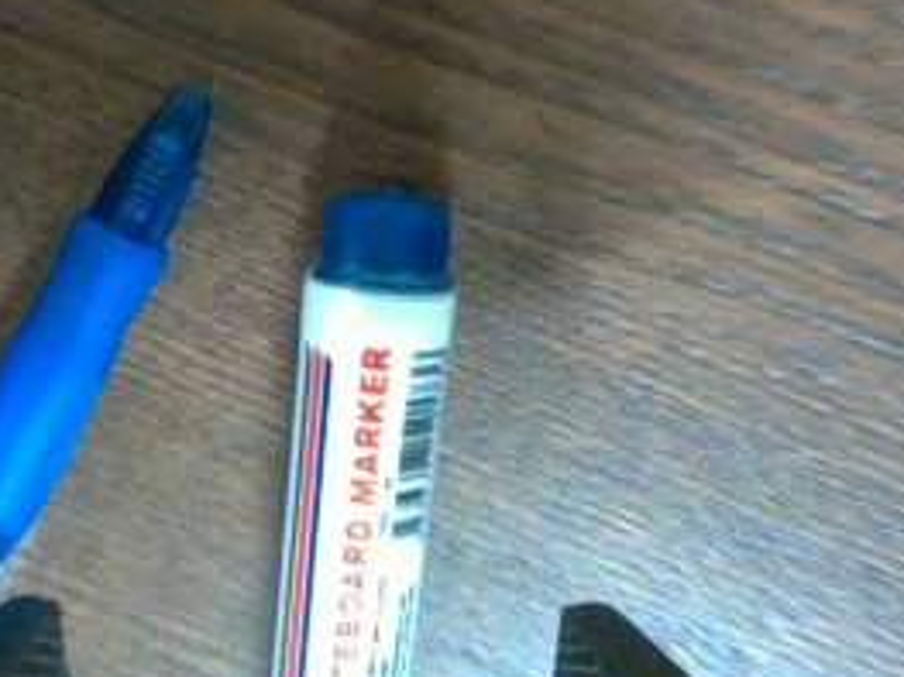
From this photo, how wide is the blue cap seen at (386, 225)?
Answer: 0.5 inches
